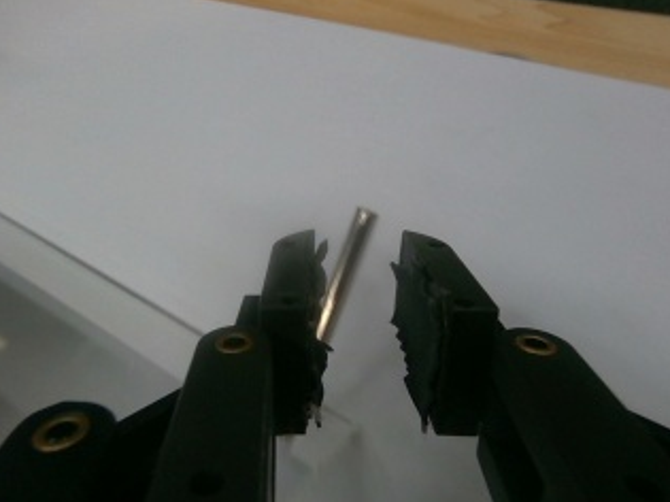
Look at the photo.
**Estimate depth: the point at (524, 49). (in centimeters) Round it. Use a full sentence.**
The point at (524, 49) lies at roughly 27 cm from the camera.

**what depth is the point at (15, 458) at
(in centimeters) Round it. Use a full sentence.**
In this image, the depth of the point at (15, 458) is roughly 5 cm.

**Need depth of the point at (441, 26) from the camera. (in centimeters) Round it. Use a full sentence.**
The point at (441, 26) has a depth from the camera of 29 cm.

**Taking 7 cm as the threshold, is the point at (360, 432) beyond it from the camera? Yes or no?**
yes

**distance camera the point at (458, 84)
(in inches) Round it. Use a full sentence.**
The camera is separated from the point at (458, 84) by 9 in.

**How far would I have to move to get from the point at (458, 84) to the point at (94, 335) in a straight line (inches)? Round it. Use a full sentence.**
Measured point to point, the point at (458, 84) and the point at (94, 335) are 8 in apart.

